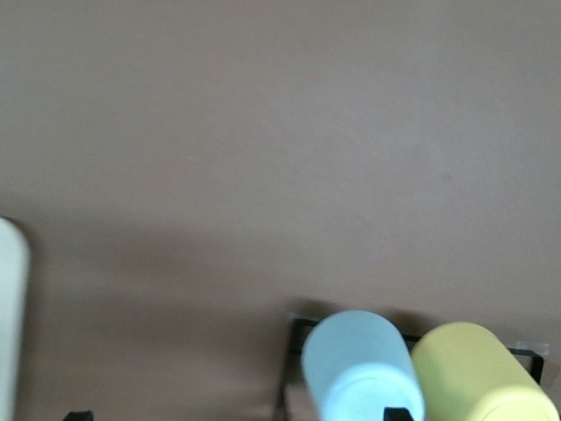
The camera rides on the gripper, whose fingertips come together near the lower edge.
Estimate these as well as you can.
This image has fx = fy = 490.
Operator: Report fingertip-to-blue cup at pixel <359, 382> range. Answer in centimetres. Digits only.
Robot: 12.9
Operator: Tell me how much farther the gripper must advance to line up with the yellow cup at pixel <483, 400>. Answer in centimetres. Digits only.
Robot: 10.2
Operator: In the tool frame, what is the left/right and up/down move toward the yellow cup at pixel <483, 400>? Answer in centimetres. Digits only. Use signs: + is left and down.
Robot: [-12.8, 3.9]
